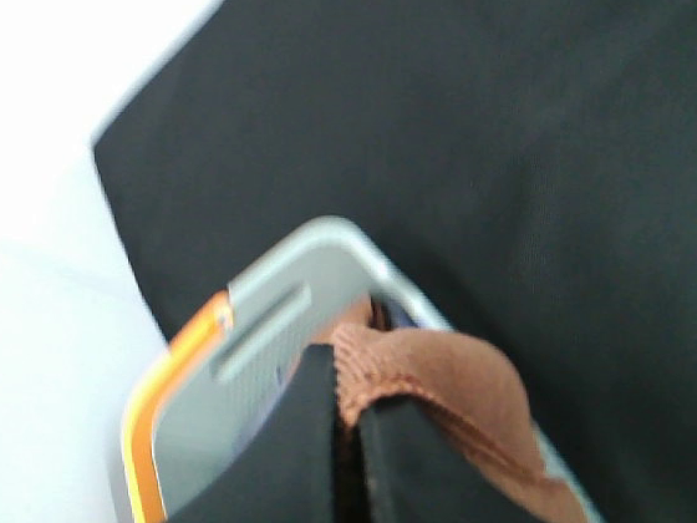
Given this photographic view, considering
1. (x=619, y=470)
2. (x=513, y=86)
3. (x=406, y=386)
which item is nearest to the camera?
(x=406, y=386)

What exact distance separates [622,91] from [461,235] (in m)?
0.20

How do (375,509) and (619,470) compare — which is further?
(619,470)

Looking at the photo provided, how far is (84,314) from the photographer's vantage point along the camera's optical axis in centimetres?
72.0

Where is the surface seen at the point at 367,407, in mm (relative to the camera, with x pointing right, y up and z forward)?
(3, -22, 93)

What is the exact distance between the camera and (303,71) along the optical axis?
2.671ft

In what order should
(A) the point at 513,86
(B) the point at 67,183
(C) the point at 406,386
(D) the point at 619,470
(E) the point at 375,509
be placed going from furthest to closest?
(B) the point at 67,183 > (A) the point at 513,86 > (D) the point at 619,470 > (C) the point at 406,386 > (E) the point at 375,509

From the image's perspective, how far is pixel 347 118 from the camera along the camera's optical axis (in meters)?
0.75

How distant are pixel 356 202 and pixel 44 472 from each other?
1.328 ft

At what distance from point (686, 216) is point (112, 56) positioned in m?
0.81

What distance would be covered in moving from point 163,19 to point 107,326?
503 mm

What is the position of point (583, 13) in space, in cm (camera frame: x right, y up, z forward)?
(24.1, 25.6, 62.8)

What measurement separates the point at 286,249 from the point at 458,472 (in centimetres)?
41.9

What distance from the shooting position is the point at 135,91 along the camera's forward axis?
3.248ft

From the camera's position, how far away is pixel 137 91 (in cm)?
99.6

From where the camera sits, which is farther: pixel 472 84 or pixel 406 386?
pixel 472 84

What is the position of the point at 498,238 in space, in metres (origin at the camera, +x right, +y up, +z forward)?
(0.148, 0.023, 0.608)

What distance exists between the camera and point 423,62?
2.343 feet

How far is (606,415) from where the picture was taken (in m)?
0.52

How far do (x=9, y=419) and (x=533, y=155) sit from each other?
554 millimetres

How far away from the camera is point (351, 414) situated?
0.312 ft

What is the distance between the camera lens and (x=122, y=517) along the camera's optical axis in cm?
55.5

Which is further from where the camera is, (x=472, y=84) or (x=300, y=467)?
(x=472, y=84)
